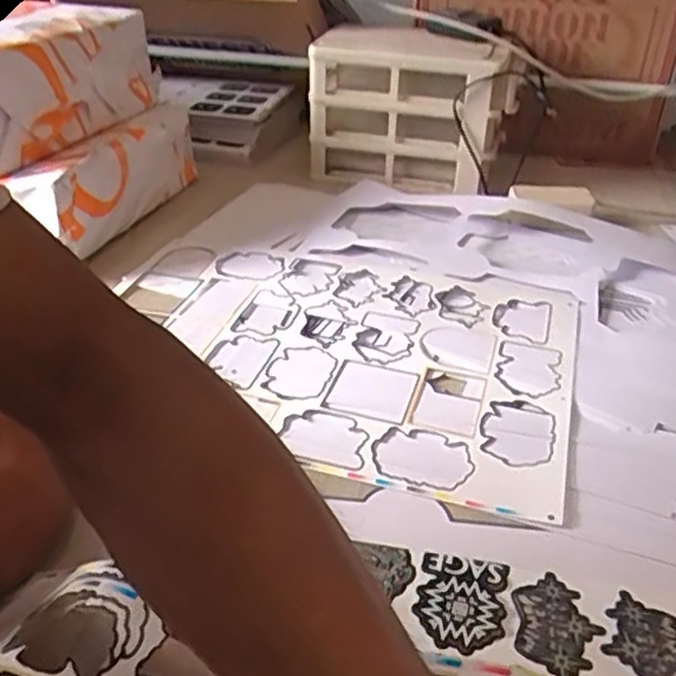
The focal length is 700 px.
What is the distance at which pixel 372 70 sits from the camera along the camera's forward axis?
0.950 meters

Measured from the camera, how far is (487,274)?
78.1 centimetres

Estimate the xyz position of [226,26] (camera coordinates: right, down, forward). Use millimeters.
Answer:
(-174, -486, 1097)

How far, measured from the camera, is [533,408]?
60.6 cm

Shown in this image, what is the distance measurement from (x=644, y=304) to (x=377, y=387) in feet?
1.079

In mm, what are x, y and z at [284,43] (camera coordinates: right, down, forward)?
(-83, -455, 1082)

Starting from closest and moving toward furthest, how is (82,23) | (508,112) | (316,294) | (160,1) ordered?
(316,294)
(82,23)
(508,112)
(160,1)

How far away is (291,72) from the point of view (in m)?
1.135

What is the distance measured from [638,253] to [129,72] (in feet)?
2.213

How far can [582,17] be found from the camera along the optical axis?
103.5cm

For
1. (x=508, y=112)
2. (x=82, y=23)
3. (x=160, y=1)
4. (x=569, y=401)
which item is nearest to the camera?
(x=569, y=401)

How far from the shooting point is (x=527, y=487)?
529 millimetres

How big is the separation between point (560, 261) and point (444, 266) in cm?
15.3

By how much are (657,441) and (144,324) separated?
0.460m

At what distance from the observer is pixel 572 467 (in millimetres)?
547

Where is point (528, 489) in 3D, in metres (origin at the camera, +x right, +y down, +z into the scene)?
(0.143, 0.114, 0.527)

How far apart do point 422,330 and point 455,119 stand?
38.2 centimetres

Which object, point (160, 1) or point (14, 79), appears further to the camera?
point (160, 1)

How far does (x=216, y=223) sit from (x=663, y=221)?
575 millimetres

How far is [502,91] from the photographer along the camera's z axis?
2.972ft

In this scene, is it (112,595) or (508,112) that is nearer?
(112,595)

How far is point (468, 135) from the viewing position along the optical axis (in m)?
0.949

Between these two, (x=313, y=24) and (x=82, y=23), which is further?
(x=313, y=24)
